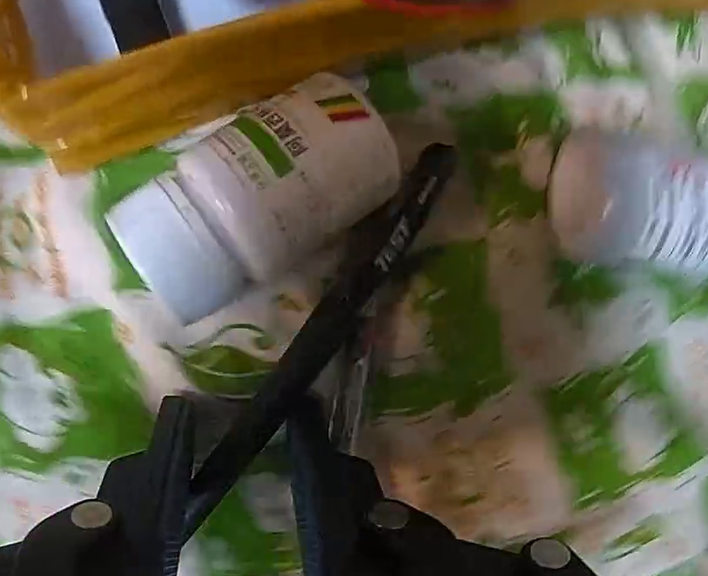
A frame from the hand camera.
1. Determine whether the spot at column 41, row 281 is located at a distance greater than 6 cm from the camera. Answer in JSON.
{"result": true}
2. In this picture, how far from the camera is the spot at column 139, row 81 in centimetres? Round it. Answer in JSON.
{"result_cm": 9}
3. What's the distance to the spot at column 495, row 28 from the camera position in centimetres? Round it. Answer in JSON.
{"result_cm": 12}
